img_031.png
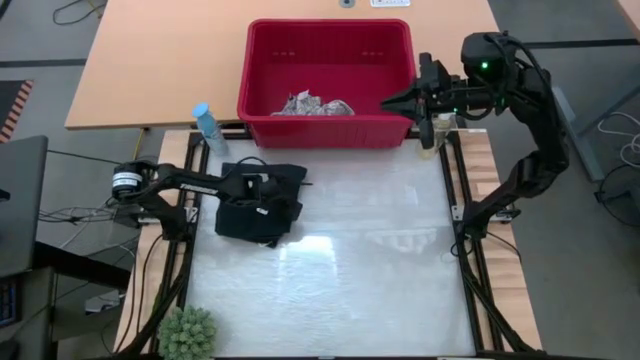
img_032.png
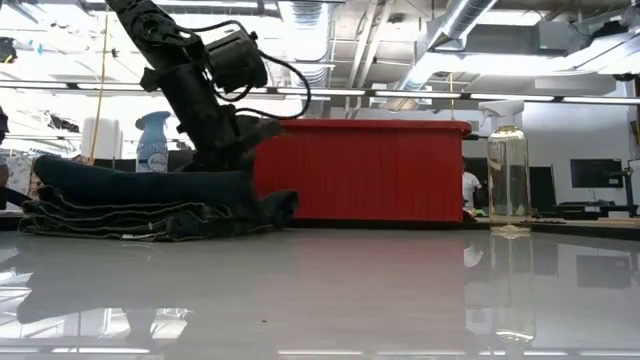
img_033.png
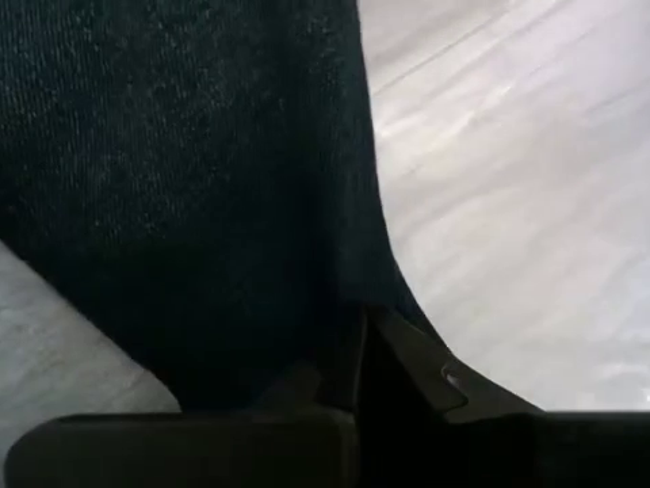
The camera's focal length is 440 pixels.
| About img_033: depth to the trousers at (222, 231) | 12.3 centimetres |
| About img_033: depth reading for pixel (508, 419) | 3.9 centimetres |
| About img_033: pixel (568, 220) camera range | 15.8 centimetres |
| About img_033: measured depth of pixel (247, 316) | 12.5 centimetres |
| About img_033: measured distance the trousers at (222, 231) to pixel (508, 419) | 9.7 centimetres |
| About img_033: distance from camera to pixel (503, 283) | 14.9 centimetres |
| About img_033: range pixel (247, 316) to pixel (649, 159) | 16.4 centimetres |
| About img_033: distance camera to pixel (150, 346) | 11.9 centimetres |
